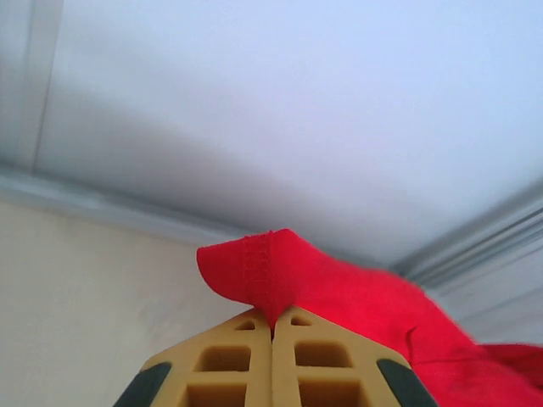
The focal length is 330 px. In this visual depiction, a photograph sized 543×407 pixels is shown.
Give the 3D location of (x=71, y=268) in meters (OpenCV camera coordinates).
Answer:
(-0.269, 0.092, 0.450)

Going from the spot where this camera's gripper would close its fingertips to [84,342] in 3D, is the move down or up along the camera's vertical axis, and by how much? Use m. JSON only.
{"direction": "down", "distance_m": 0.141}

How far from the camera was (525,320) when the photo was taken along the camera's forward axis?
68.7 cm

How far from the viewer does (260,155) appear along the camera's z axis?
1.948ft

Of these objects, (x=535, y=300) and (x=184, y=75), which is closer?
(x=184, y=75)

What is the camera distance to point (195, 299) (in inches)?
20.70

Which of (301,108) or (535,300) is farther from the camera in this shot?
(535,300)

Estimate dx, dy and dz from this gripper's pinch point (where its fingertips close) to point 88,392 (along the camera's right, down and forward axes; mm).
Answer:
(-210, 188, 288)

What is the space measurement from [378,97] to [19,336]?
0.581 metres

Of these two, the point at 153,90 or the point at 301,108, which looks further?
the point at 301,108

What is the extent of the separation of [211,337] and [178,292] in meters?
0.475

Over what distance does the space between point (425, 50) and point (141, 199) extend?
553mm

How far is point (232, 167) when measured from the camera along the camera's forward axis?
610mm

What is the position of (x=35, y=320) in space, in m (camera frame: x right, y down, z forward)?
(-0.280, 0.143, 0.393)

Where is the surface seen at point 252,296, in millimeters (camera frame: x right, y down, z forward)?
(-4, 25, 85)

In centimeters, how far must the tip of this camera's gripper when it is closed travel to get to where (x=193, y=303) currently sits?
46.0

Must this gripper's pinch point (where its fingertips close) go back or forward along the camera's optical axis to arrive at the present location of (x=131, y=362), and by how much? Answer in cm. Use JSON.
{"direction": "forward", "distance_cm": 33.1}

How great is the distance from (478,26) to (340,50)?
189 mm

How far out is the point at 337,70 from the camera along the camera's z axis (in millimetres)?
479

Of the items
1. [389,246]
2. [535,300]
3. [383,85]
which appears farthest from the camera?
[389,246]

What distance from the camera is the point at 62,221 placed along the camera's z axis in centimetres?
47.9

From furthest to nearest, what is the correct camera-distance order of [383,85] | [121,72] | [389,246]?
1. [389,246]
2. [383,85]
3. [121,72]

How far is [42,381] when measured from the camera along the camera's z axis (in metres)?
0.364

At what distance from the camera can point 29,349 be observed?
1.227 feet

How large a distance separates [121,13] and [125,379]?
0.450 meters

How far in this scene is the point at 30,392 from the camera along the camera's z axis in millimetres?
354

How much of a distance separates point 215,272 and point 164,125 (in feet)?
1.569
